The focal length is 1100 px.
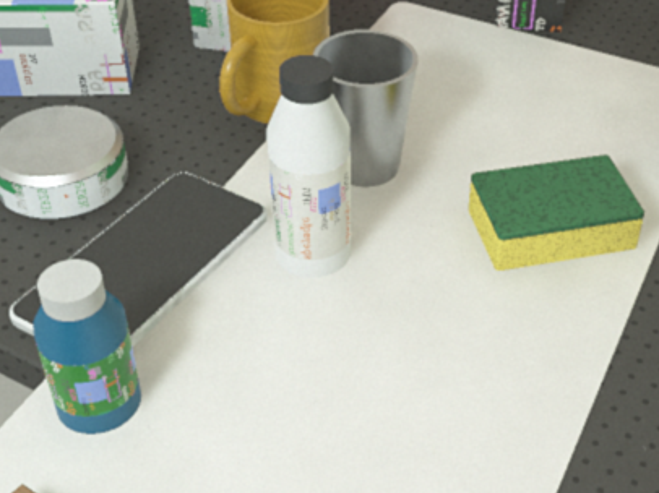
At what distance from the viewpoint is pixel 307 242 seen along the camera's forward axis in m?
0.662

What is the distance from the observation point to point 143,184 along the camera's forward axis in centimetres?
75.3

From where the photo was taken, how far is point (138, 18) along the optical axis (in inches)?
35.87

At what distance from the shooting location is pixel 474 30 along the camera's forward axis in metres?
0.895

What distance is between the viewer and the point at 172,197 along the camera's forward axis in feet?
2.392
